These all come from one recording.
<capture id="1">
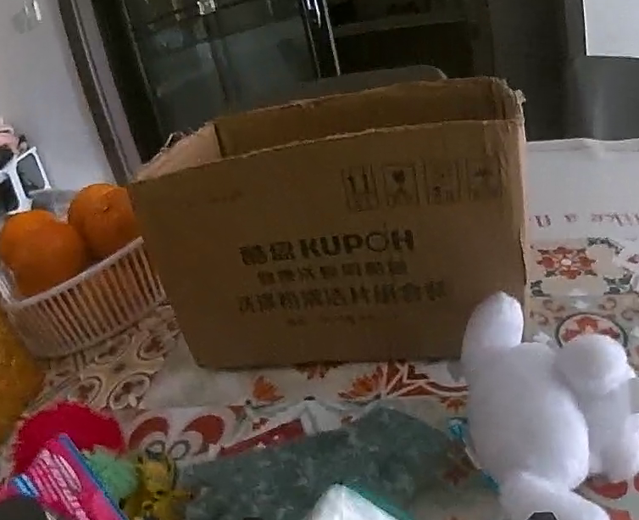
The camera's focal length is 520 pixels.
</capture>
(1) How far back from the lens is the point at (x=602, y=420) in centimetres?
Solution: Its depth is about 19.8cm.
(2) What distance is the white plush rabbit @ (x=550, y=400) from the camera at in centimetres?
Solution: About 20.5cm.
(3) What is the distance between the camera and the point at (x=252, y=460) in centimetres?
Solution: Maybe 24.5cm.
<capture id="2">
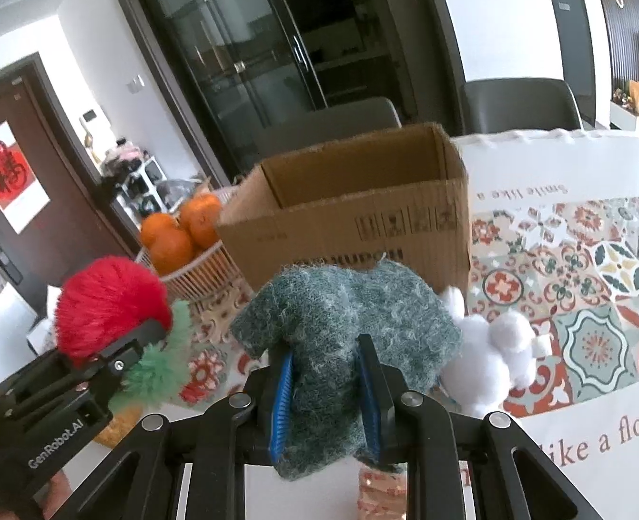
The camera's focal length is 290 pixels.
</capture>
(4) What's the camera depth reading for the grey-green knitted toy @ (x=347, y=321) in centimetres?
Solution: The grey-green knitted toy @ (x=347, y=321) sits about 11.0cm away.
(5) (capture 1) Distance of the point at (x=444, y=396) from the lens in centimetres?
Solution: Maybe 29.7cm.
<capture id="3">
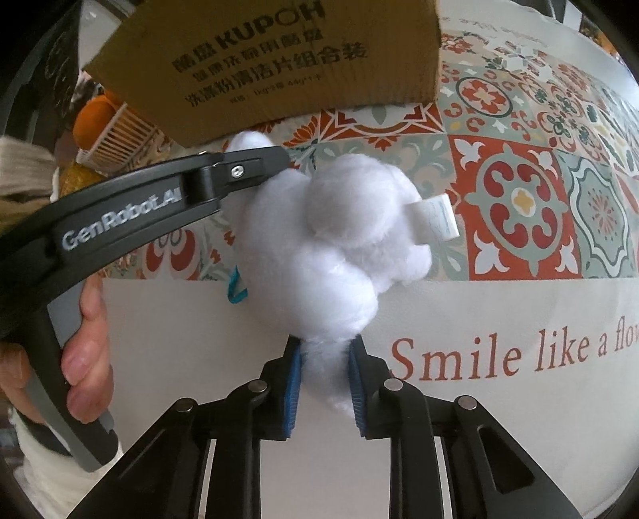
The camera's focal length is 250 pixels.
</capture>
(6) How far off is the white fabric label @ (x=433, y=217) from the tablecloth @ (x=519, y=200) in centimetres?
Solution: approx 9.8cm
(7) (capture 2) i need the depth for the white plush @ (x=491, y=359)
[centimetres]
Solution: About 18.6cm.
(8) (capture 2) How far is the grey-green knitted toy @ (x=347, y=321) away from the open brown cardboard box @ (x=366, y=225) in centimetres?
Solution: Estimated: 13.6cm.
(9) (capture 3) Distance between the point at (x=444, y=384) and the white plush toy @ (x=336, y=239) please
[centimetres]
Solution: Close to 10.0cm.
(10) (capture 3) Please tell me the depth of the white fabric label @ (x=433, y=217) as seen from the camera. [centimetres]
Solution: 7.6cm.
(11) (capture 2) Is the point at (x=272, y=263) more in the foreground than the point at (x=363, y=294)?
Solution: No.
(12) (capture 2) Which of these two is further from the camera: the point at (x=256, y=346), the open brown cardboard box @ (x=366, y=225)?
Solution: It would be the open brown cardboard box @ (x=366, y=225).
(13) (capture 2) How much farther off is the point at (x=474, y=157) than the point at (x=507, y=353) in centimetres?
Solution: Depth difference is 30.8cm.
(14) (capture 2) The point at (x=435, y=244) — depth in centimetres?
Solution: 23.2cm or so.
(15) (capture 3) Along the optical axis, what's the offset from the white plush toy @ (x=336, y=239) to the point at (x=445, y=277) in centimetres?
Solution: Roughly 3.8cm farther from the camera.
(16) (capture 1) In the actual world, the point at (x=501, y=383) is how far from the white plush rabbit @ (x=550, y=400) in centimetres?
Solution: Straight line: 2.6cm.
